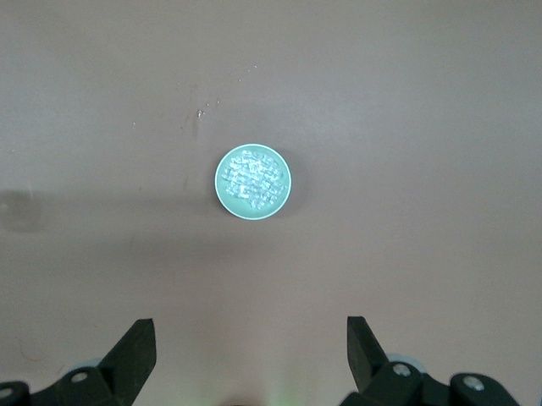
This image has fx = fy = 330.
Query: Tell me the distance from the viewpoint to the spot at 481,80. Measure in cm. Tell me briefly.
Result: 61.0 cm, roughly.
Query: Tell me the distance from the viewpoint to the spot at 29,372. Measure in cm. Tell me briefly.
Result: 68.9 cm, roughly.
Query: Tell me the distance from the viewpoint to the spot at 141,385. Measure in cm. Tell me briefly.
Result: 13.1 cm, roughly.
